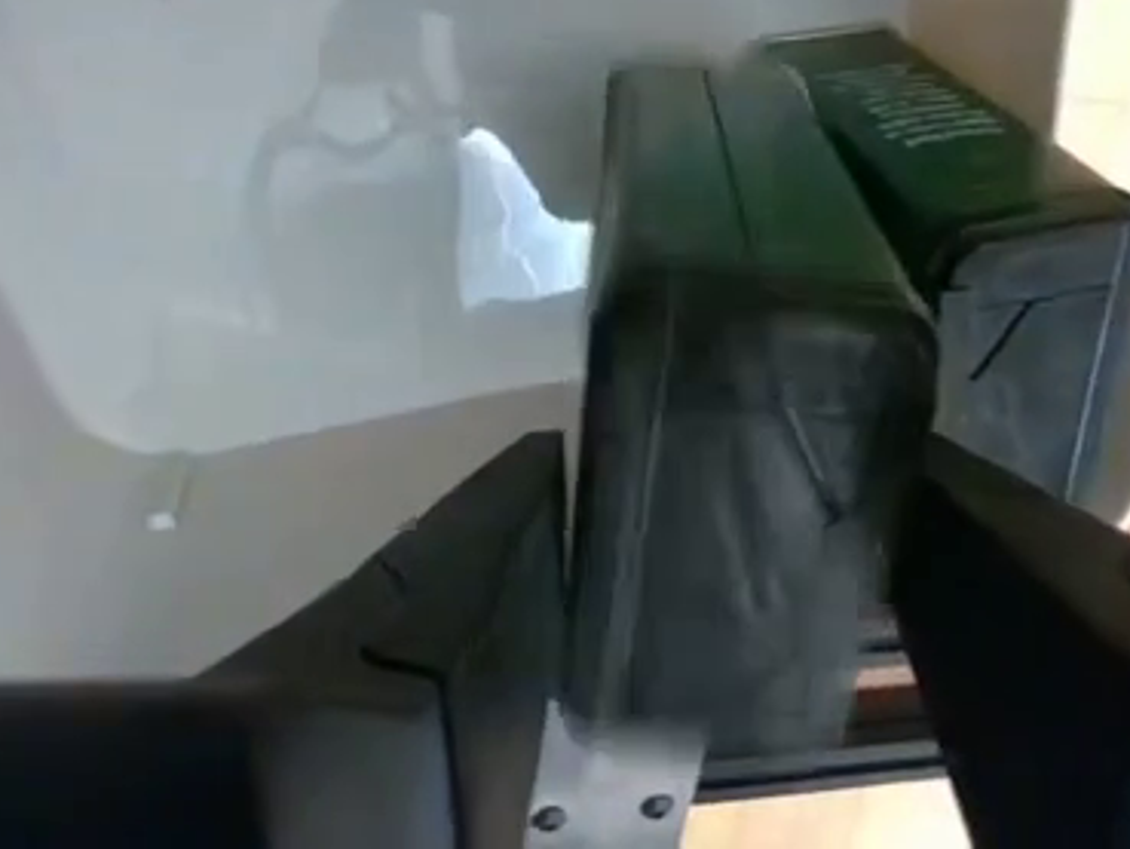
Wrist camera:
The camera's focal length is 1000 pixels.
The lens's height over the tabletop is 18 cm.
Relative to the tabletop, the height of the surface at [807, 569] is 12 cm.
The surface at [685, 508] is 12 cm above the tabletop.
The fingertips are 10 cm off the tabletop.
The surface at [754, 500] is 12 cm above the tabletop.
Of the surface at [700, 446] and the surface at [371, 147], the surface at [700, 446] is higher.
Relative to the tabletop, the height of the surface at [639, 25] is 0 cm.
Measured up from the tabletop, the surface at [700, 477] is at 12 cm.
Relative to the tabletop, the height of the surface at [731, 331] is 11 cm.
